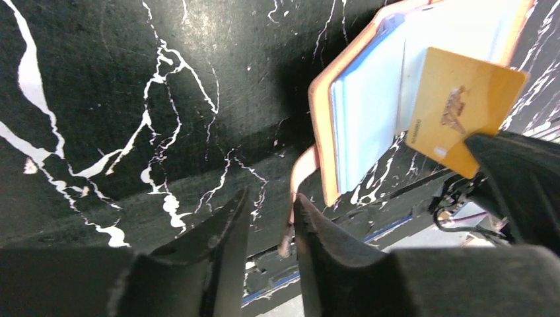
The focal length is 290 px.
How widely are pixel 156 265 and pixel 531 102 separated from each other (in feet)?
1.602

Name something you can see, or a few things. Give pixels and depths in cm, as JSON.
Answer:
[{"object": "salmon leather holder", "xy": [320, 119], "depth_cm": 13.9}, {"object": "thin gold plastic card", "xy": [462, 99], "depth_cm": 17.4}]

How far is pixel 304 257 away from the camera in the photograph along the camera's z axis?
10.9cm

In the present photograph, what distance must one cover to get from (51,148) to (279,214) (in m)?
0.152

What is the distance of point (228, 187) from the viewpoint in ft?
0.581

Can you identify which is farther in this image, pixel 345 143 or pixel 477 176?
pixel 477 176

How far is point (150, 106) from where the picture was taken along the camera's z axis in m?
0.123

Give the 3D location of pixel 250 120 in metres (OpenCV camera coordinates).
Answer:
(-0.013, -0.022, 0.155)

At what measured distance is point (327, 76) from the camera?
130 millimetres

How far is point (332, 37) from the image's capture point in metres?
0.150

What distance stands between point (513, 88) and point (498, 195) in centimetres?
6.6

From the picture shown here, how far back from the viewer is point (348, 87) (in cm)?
13.5

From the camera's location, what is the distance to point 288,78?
0.151 metres

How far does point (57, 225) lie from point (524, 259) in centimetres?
16.8

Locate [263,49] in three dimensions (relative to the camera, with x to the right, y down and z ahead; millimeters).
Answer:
(-6, -52, 134)

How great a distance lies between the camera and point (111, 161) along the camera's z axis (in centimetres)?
12.9

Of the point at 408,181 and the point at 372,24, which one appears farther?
the point at 408,181

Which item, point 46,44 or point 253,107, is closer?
point 46,44
